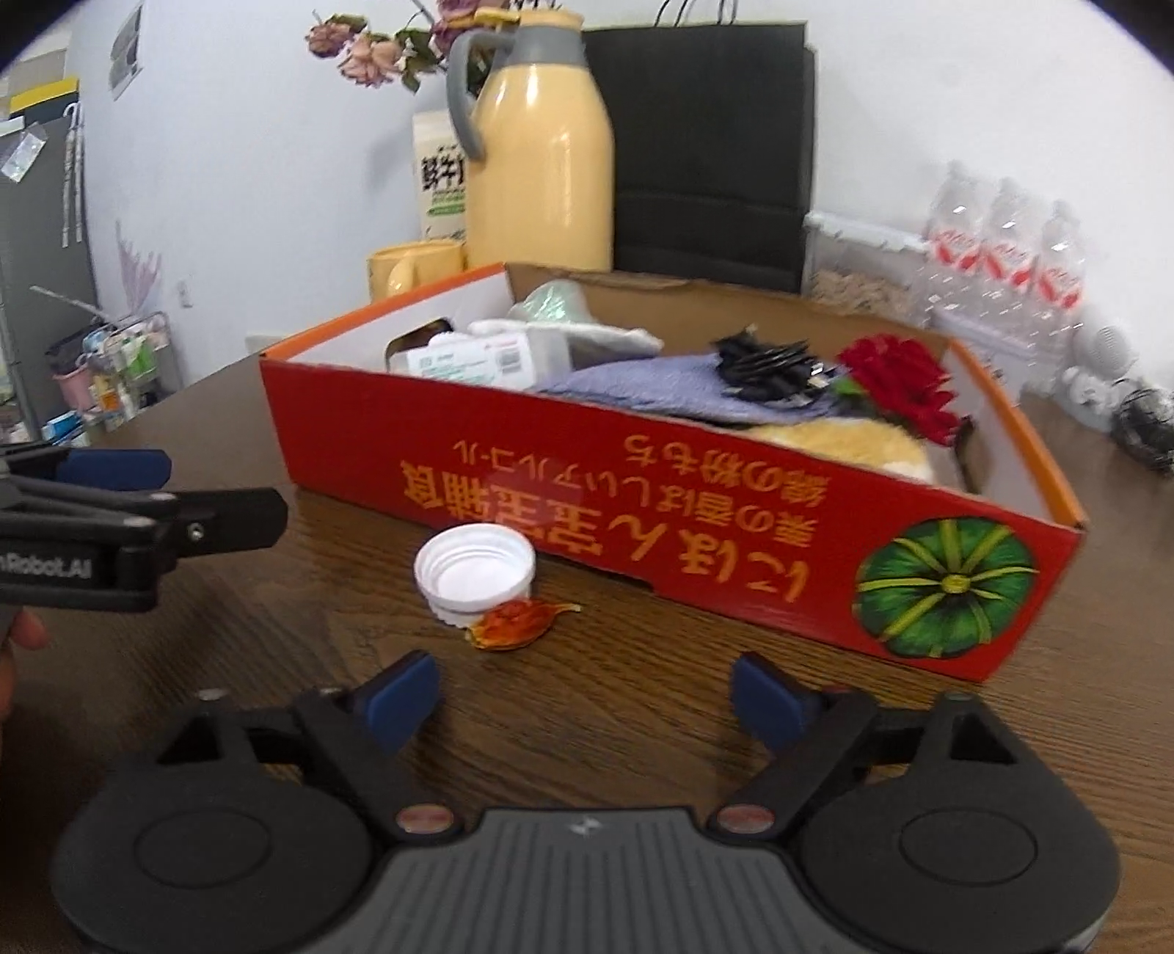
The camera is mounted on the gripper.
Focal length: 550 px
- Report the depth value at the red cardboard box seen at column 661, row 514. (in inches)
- 6.7in.
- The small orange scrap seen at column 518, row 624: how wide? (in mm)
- Just about 15mm.
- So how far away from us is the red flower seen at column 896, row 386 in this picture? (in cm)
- Roughly 17.8cm from the viewpoint.
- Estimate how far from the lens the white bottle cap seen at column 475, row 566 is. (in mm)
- 185mm, roughly.
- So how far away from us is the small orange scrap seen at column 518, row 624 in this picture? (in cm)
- Depth: 17.1cm.
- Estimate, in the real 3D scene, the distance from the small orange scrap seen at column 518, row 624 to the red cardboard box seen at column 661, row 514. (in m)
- approx 0.057m
